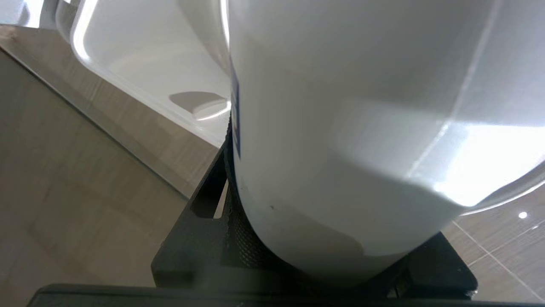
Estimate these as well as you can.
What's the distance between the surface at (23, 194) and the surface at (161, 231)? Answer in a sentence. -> That's roughly 44.2 cm.
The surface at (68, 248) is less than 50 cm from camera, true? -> No
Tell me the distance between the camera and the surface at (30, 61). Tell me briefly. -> About 62.8 cm from the camera.
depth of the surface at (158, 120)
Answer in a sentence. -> The depth is 64.0 cm.
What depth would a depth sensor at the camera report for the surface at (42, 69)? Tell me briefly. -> 63.1 cm or so.
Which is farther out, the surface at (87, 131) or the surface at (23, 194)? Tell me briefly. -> the surface at (23, 194)
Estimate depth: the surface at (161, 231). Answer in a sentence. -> I'd say 81.1 cm.
